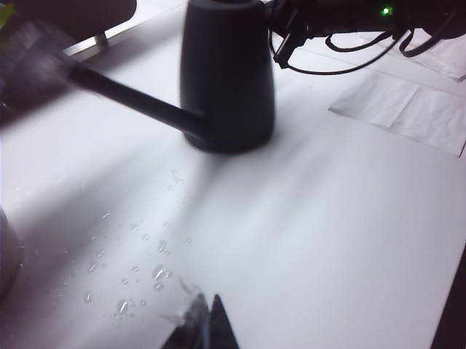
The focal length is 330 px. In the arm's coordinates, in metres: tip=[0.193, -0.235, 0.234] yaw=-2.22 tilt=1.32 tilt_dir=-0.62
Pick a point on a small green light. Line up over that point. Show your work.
Small green light: at (385, 11)
Where the gripper would land: below the image
Error right in the image: about 0.155 m
Error up in the image: about 0.328 m
Image right, in the arm's axes = (cos(yaw), sin(yaw)) = (cos(-2.22), sin(-2.22)) = (-0.605, -0.797)
Image up, in the arm's axes = (-sin(yaw), cos(yaw)) = (0.797, -0.605)
Move = error right * image right + error up * image up = 0.155 * (-0.605, -0.797) + 0.328 * (0.797, -0.605) = (0.168, -0.322) m
Goal = tip + move = (0.193, -0.235) + (0.168, -0.322) = (0.361, -0.557) m
Length of the move = sqrt(0.168^2 + (-0.322)^2) = 0.363 m
Lined up before moving (within 0.02 m)? 0.363 >= 0.02, so no
